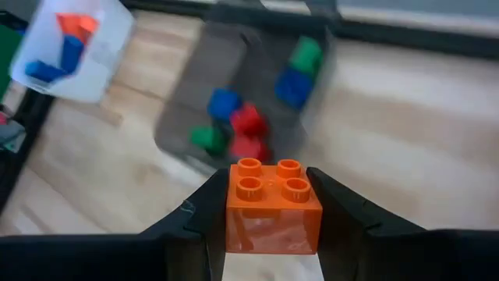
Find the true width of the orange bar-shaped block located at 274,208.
A gripper closing on the orange bar-shaped block located at 274,208 needs an opening of about 0.032 m.
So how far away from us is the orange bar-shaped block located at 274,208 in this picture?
In camera coordinates, the orange bar-shaped block located at 274,208 has a depth of 0.080 m.
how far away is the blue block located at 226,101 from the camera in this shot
The depth of the blue block located at 226,101 is 0.287 m.
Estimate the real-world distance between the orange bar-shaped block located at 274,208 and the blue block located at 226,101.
As the crow flies, the orange bar-shaped block located at 274,208 to the blue block located at 226,101 is 0.219 m.
